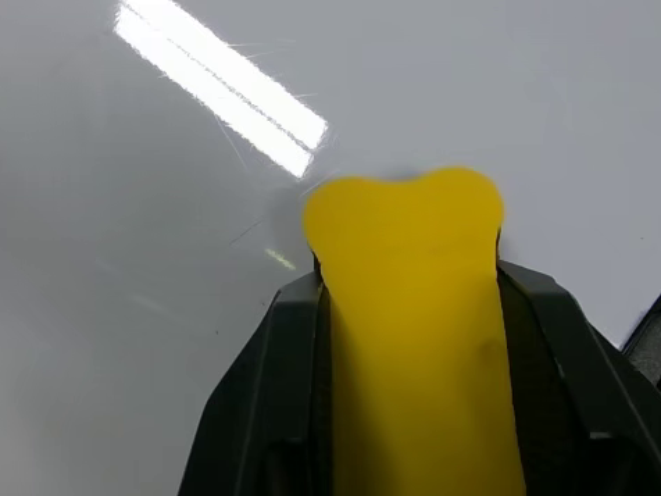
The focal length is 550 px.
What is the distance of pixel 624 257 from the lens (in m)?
0.104

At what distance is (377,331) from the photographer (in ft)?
0.294

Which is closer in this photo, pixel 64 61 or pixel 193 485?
pixel 193 485

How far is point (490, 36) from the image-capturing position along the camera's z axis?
114mm

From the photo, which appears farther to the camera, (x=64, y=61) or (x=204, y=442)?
(x=64, y=61)

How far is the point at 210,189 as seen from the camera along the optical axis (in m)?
0.112

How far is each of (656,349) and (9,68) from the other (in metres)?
0.141

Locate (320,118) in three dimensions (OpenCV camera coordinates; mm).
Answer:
(-2, -27, 113)

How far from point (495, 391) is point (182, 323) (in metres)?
0.059

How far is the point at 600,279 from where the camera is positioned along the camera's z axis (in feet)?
0.341

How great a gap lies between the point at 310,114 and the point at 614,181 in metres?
0.063

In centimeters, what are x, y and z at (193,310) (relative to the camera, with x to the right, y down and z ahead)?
(-2.6, 1.2, 10.7)

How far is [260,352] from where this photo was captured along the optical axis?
2.91 inches

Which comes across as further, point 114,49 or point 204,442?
point 114,49

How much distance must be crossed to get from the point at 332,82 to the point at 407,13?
0.073ft

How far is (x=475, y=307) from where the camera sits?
9.0cm

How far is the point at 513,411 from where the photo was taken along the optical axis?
8.4cm

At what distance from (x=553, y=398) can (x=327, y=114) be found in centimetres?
7.1

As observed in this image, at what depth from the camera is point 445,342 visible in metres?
0.088

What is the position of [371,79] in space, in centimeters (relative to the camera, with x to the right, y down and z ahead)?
(0.9, -3.5, 11.4)
